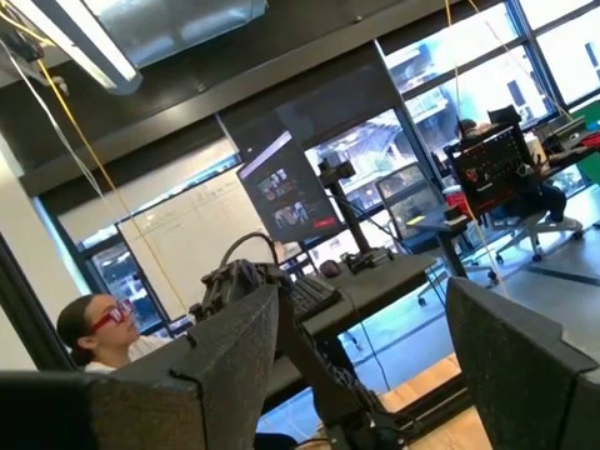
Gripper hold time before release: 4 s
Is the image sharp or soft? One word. Soft
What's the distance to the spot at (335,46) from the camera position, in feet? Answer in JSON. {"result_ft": 12.5}
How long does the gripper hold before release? It holds for 4 s before release.
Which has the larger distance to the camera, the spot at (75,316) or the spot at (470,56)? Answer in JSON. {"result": "spot at (470,56)"}
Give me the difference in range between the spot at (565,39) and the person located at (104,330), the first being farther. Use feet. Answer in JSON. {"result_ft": 9.1}
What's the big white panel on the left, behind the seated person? It's a whiteboard with some faint writing on it.
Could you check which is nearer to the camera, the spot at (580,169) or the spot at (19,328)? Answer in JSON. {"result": "spot at (19,328)"}
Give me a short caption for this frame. A tilted wrist-camera view of an office workspace with desks, monitors and big windows.
